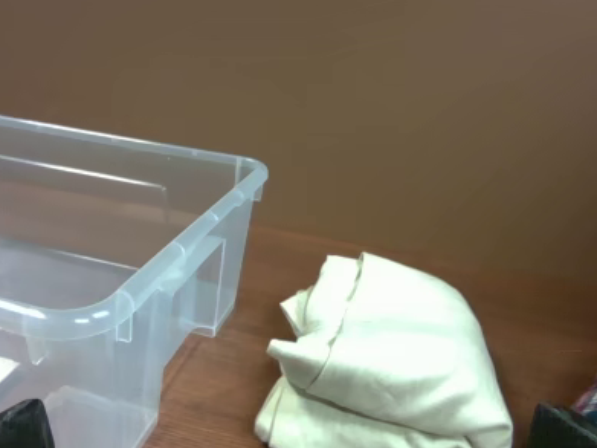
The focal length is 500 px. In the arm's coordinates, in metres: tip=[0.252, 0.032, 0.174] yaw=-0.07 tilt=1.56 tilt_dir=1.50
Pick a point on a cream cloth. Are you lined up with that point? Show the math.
Cream cloth: at (391, 370)
Going straight down, the gripper lands: below the picture
Gap right in the picture ≈ 0.070 m
Gap up in the picture ≈ 0.176 m
Picture right, in the arm's axes = (cos(yaw), sin(yaw)) = (cos(-0.07), sin(-0.07)) = (0.998, -0.070)
Picture up, in the arm's axes = (-sin(yaw), cos(yaw)) = (0.070, 0.998)
Move = gap right × picture right + gap up × picture up = 0.070 × (0.998, -0.070) + 0.176 × (0.070, 0.998) = (0.082, 0.171) m
Target = tip + move = (0.252, 0.032) + (0.082, 0.171) = (0.334, 0.203) m
Distance to move = √(0.082² + 0.171²) = 0.190 m
Lined up (within 0.02 m)? 0.190 ≥ 0.02, so no
